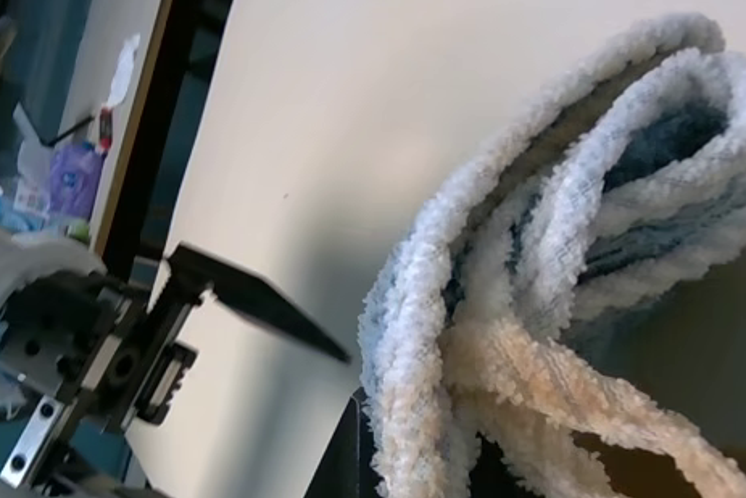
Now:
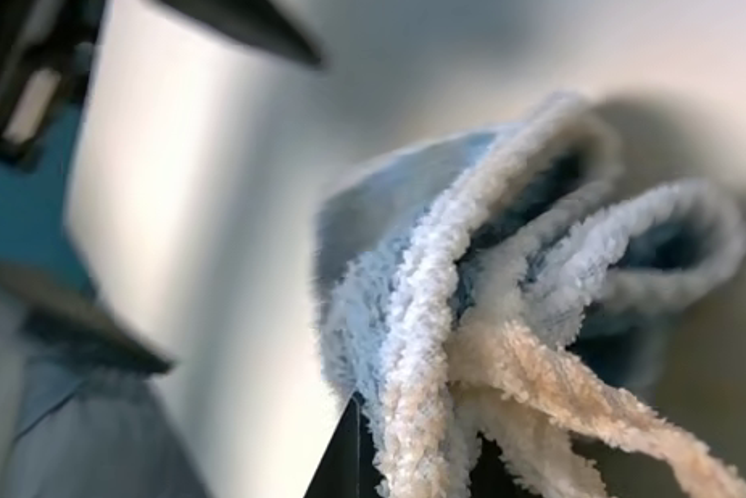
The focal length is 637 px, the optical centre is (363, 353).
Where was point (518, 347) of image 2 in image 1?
moved
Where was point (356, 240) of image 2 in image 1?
hidden
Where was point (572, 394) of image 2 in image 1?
moved
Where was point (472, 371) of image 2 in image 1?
moved
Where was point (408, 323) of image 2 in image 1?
moved
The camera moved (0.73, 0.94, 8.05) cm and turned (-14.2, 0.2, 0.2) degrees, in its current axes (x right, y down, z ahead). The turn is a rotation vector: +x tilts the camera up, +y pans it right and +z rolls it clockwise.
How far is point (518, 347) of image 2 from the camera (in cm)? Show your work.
Match in image 1: it moved, so can't triangulate
Depth: about 8.2 cm
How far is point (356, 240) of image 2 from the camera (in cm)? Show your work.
Match in image 1: hidden, so can't triangulate
Depth: about 11.8 cm
